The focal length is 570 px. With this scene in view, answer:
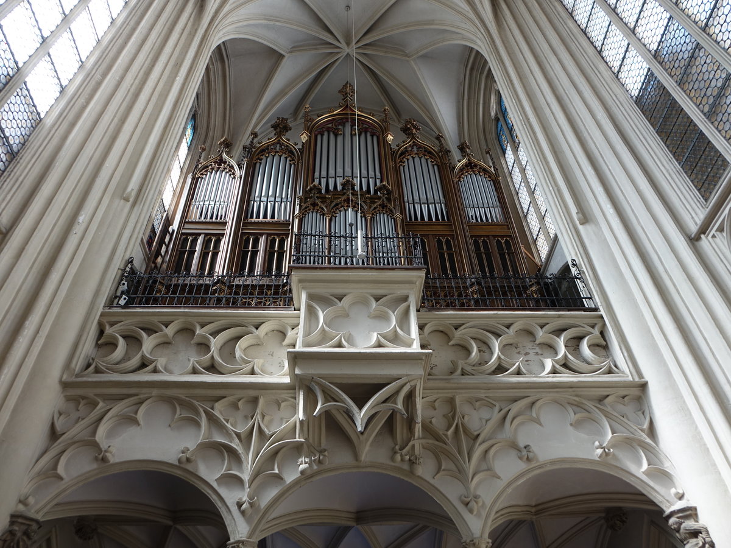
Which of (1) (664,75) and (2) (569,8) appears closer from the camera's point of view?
(1) (664,75)

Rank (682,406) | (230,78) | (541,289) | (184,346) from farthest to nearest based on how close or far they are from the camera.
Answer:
(230,78) > (541,289) > (184,346) > (682,406)

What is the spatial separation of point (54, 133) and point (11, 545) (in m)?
3.75

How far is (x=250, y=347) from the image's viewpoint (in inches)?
235

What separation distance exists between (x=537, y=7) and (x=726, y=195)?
547 centimetres

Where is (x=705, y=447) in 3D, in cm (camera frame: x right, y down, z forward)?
(282, 144, 474)

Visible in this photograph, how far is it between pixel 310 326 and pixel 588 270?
127 inches

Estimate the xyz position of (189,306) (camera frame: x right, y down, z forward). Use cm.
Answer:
(-194, 36, 630)

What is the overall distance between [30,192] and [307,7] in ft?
29.8

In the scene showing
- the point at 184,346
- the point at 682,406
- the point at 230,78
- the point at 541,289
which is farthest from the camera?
the point at 230,78

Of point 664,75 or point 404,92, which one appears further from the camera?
point 404,92

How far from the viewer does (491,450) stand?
205 inches

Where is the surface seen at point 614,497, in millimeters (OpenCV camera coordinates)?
(2549, 2287, 5852)

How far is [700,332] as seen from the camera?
4.99m

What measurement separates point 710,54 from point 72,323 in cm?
655

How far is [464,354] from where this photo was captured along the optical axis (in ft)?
19.8

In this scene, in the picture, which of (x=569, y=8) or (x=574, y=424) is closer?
(x=574, y=424)

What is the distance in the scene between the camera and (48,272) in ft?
17.1

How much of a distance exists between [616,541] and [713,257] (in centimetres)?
387

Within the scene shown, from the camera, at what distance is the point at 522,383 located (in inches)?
221

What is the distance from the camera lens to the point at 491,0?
1014 centimetres

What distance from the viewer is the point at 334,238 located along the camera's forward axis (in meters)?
7.88

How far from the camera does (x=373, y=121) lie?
11.9m
